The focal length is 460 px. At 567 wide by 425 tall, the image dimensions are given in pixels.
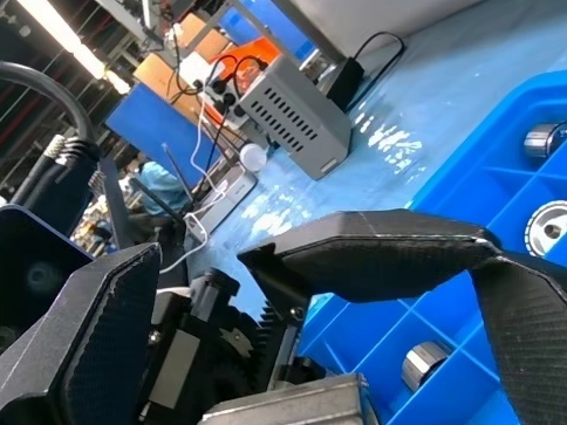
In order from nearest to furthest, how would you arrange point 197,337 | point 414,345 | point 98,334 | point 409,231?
point 98,334
point 409,231
point 197,337
point 414,345

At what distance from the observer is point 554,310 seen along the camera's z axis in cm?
7.6

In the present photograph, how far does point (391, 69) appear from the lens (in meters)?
0.84

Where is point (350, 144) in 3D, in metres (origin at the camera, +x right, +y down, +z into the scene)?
(0.106, -0.107, 0.736)

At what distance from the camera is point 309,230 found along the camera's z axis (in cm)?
11.8

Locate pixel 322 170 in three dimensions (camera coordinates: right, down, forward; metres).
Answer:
(0.061, -0.066, 0.728)

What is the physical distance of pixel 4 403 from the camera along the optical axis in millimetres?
56

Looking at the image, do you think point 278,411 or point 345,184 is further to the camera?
point 345,184

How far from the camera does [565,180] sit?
263 mm

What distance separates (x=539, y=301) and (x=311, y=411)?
0.04 meters

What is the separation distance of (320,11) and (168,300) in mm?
1103

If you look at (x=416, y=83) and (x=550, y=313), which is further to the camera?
(x=416, y=83)

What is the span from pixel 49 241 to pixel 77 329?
0.217ft

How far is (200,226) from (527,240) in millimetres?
843

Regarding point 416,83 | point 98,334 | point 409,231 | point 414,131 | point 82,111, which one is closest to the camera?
point 98,334

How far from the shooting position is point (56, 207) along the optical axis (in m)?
0.13

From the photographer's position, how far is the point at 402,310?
0.32m

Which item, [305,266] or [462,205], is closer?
[305,266]

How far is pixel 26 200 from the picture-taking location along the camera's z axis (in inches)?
5.10

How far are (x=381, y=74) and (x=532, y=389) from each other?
0.86 metres

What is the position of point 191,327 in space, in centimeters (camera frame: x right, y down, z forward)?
(-2.6, 3.2, 12.7)

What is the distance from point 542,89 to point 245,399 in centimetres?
30.8

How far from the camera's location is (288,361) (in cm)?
14.2
